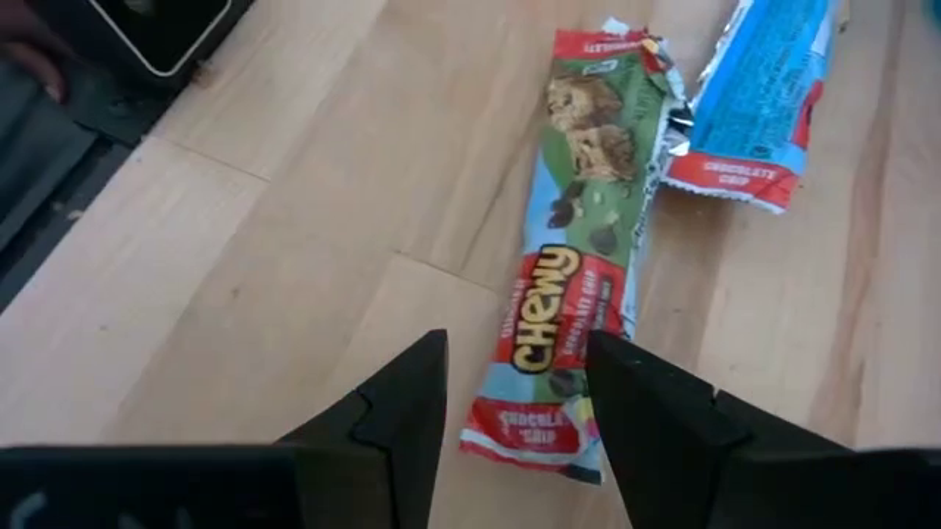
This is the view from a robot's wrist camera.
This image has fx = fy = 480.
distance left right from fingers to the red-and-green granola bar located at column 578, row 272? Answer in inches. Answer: right by 0.6 in
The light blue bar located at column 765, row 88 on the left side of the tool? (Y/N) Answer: N
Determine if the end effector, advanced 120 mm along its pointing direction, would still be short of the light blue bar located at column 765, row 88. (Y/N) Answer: N
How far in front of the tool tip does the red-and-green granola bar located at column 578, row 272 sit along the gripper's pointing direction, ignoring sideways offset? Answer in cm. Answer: 1.3 cm
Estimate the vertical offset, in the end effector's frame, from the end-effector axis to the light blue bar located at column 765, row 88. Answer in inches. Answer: up by 2.2 in
